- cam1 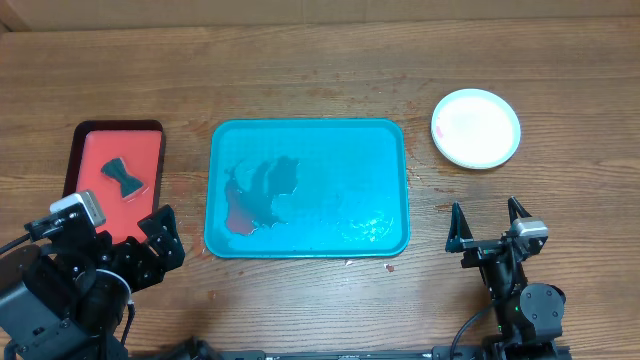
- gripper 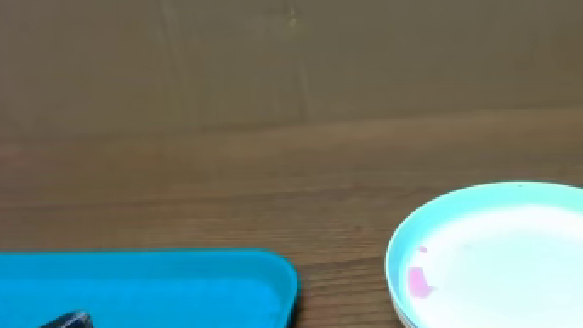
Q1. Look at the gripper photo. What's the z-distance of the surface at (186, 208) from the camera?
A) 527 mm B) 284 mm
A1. A

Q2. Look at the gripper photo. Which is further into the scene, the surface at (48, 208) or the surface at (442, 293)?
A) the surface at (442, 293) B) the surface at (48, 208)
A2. B

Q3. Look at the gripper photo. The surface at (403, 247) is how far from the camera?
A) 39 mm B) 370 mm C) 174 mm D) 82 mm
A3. B

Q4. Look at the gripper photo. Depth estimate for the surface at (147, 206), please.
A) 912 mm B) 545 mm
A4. B

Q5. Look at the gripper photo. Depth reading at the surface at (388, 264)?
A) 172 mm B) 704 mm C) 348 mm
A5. C

